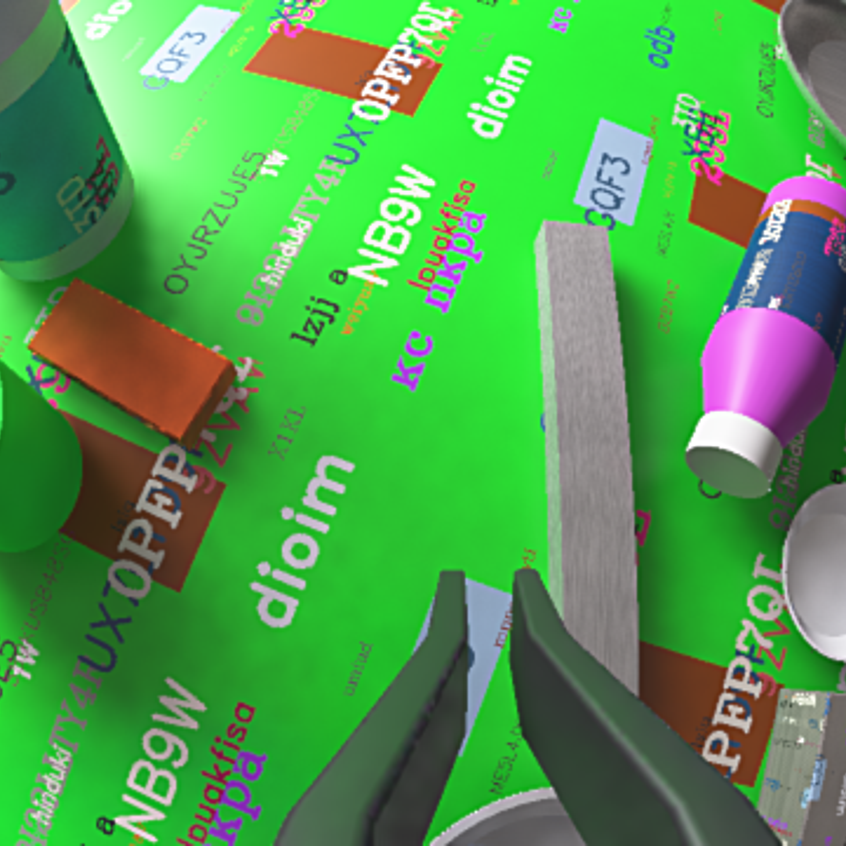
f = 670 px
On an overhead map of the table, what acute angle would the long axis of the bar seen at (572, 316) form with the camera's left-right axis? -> ~89°
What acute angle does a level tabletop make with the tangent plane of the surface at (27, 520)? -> ~88°
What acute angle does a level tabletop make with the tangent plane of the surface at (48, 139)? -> ~90°
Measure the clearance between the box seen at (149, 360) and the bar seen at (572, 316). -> ~104 millimeters
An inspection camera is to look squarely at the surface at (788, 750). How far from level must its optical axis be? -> ~0°
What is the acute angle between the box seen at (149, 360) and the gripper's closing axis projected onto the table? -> ~26°
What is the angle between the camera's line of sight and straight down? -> ~18°
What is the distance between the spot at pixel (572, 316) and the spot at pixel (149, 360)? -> ~141 millimeters
